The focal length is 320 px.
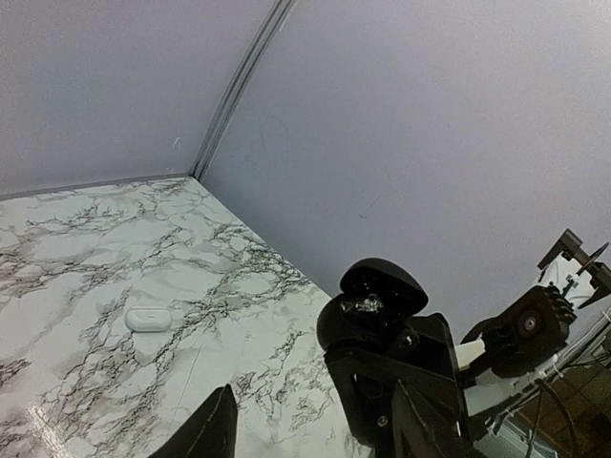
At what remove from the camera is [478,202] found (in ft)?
1.903

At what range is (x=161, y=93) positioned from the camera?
59.7cm

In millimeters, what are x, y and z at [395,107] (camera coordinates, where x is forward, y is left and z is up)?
(616, -174, 265)

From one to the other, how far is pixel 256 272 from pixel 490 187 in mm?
496

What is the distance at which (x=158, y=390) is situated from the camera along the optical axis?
1.093 feet

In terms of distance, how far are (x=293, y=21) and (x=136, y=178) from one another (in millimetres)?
535

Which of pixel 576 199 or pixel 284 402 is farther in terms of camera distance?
pixel 576 199

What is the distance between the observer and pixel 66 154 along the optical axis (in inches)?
19.19

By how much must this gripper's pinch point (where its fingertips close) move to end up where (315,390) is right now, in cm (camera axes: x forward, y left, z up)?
(37.0, -0.6, -18.8)

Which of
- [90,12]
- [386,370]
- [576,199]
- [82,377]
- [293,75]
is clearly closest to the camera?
[386,370]

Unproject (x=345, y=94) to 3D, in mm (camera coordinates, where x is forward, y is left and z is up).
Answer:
(657, -74, 307)

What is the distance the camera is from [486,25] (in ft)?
1.613

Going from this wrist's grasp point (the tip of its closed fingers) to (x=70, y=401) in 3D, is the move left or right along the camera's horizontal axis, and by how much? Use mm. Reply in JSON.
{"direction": "left", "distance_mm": 267}

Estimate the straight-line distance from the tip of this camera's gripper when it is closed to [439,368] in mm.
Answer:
113

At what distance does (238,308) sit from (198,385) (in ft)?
0.568

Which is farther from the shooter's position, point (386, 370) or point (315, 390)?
point (315, 390)

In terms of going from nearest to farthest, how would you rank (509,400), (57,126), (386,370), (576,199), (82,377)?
(386,370), (509,400), (82,377), (57,126), (576,199)

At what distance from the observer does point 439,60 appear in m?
0.555

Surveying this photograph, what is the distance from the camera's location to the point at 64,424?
0.756 ft

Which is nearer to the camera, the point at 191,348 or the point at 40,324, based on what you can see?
the point at 40,324

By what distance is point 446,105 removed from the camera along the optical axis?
22.43 inches

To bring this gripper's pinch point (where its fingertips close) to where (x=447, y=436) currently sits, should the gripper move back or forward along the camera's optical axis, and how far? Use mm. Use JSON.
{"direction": "back", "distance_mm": 33}

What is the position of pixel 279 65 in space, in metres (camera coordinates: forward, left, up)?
(0.708, 0.078, 0.414)

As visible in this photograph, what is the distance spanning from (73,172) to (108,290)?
1.006 feet

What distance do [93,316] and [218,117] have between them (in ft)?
1.962

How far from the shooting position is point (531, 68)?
473 millimetres

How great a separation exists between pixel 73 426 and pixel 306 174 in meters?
0.650
